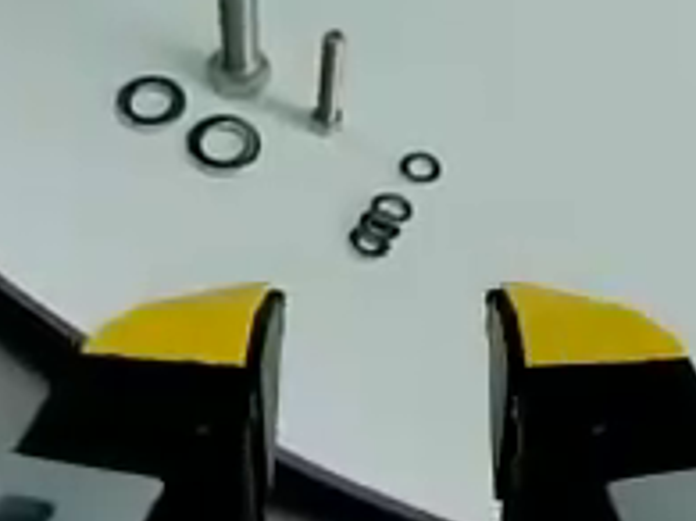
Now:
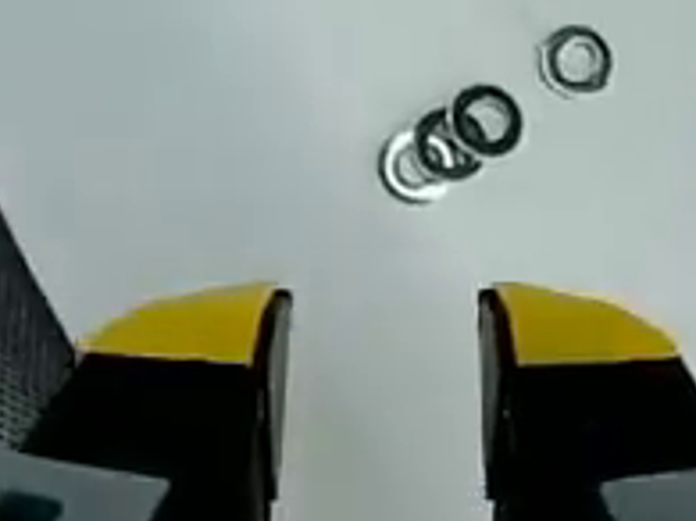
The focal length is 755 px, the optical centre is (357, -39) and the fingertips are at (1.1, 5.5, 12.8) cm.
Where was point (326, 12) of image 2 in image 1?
[273, 193]
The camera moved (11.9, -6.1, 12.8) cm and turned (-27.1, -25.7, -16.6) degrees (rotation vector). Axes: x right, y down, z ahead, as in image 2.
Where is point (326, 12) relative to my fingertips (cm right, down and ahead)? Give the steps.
Same point in image 1: (273, 193)
Lens distortion: small
With the camera's turn undone = (273, 193) rotated by (27.1, 25.7, 16.6) degrees = (610, -154)
Disparity in x = 610 - 326 = 284 px
Pixels from centre = 610 - 357 = 253 px
Depth = (focal length · move right - pixels from centre · move ahead) / disparity = (755 · 11.9 - 253 · 12.8) / 284 = (8984.5 - 3238.4) / 284 = 5746.1 / 284 = 20.2 cm
Right of the camera = (x - centre x) · depth / focal length = (326 - 357) · 20.2 / 755 = -0.8 cm
Down from the camera = (y - centre y) · depth / focal length = (12 - (-39)) · 20.2 / 755 = 1.4 cm
Offset = (right, down, depth) - fingertips = (-0.8, 1.4, 20.2) - (1.1, 5.5, 12.8) = (-1.9, -4.1, 7.4) cm
Between the fingers? no
